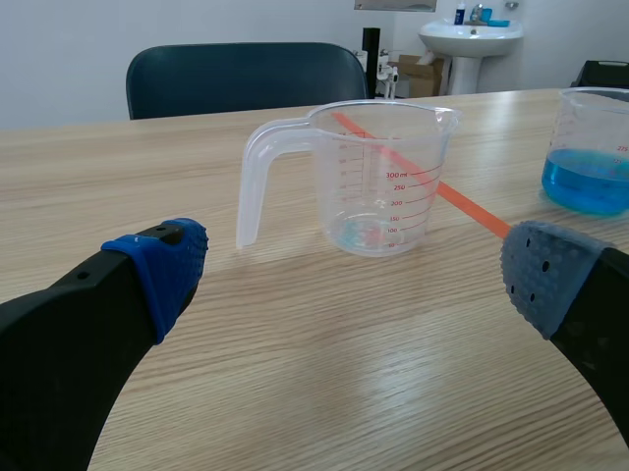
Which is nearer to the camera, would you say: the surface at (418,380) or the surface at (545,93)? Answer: surface at (418,380)
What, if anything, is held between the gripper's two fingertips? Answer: The gripper isn't holding anything.
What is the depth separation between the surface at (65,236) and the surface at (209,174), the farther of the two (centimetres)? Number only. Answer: 10.2
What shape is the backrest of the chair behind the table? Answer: It is a wide rectangle with rounded corners.
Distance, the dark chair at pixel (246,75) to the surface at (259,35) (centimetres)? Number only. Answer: 109.0
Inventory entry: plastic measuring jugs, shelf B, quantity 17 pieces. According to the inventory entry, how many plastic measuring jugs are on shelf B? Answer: The entry lists 17 pieces.
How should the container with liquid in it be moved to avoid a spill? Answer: Keep it upright and move slowly.
